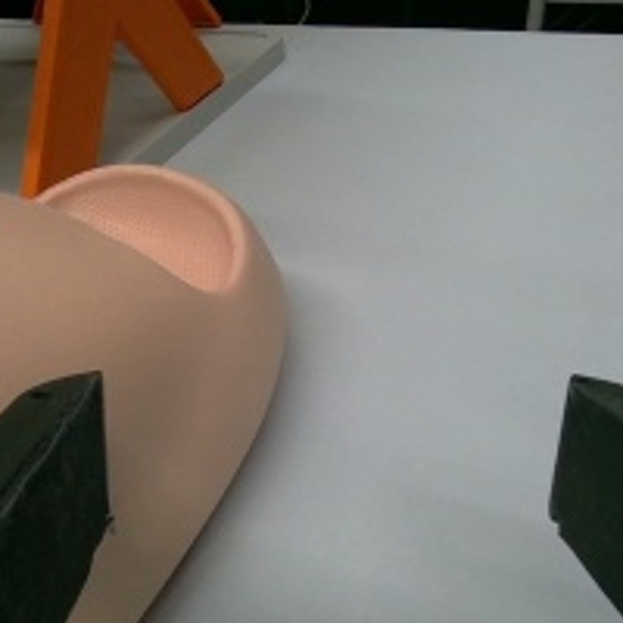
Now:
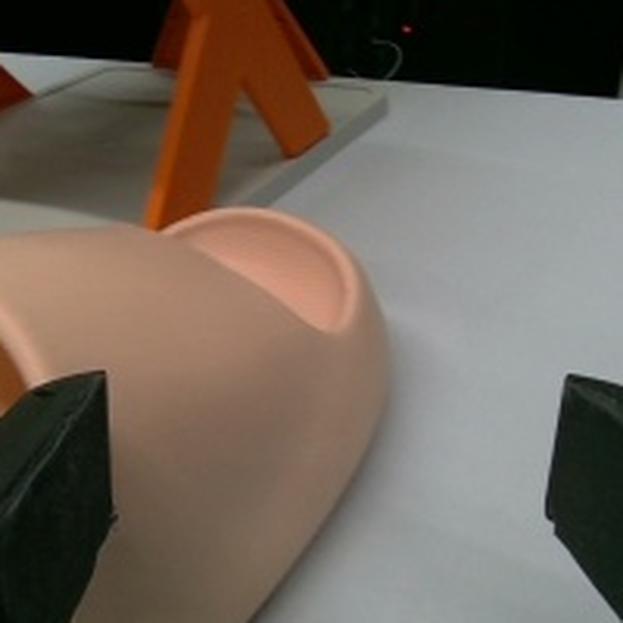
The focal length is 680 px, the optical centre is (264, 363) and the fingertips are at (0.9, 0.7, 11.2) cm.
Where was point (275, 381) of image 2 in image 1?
[152, 350]
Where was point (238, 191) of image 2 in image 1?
[127, 150]
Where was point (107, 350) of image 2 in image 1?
out of view
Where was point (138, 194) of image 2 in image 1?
[15, 160]
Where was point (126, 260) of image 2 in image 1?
out of view
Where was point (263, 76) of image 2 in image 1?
[142, 26]
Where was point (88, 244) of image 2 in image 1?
out of view
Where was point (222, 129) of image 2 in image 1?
[100, 84]
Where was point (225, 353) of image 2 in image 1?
[90, 325]
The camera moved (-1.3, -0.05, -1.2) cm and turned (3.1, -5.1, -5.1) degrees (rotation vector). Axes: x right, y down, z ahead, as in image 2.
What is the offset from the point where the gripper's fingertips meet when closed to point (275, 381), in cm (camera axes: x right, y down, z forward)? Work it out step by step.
Same point in image 1: (152, 350)
Lens distortion: small
With the camera's turn undone = (152, 350) rotated by (-3.1, 5.1, 5.1) degrees = (213, 380)
Parallax in x = 213 - 275 = -62 px
Pixels from centre = 213 - 264 = -51 px
Depth = (focal length * move right - pixels from centre * move ahead) / parallax = (680 * (-1.3) - (-51) * (-1.2)) / (-62) = (-884 - 61.2) / (-62) = -945.2 / (-62) = 15.2 cm
Right of the camera = (x - centre x) * depth / focal length = (275 - 264) * 15.2 / 680 = 0.2 cm
Down from the camera = (y - centre y) * depth / focal length = (381 - 363) * 15.2 / 680 = 0.4 cm
From the fingertips = (right, down, depth) - fingertips = (0.2, 0.4, 15.2) - (0.9, 0.7, 11.2) = (-0.7, -0.3, 4.0) cm
Between the fingers? no
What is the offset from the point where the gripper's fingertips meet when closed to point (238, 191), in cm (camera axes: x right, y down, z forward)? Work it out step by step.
Same point in image 1: (127, 150)
Lens distortion: small
With the camera's turn undone = (127, 150) rotated by (-3.1, 5.1, 5.1) degrees = (208, 184)
Parallax in x = 208 - 238 = -30 px
Pixels from centre = 208 - 264 = -56 px
Depth = (focal length * move right - pixels from centre * move ahead) / parallax = (680 * (-1.3) - (-56) * (-1.2)) / (-30) = (-884 - 67.2) / (-30) = -951.2 / (-30) = 31.7 cm
Right of the camera = (x - centre x) * depth / focal length = (238 - 264) * 31.7 / 680 = -1.2 cm
Down from the camera = (y - centre y) * depth / focal length = (191 - 363) * 31.7 / 680 = -8.0 cm
From the fingertips = (right, down, depth) - fingertips = (-1.2, -8.0, 31.7) - (0.9, 0.7, 11.2) = (-2.1, -8.7, 20.5) cm
Between the fingers? no
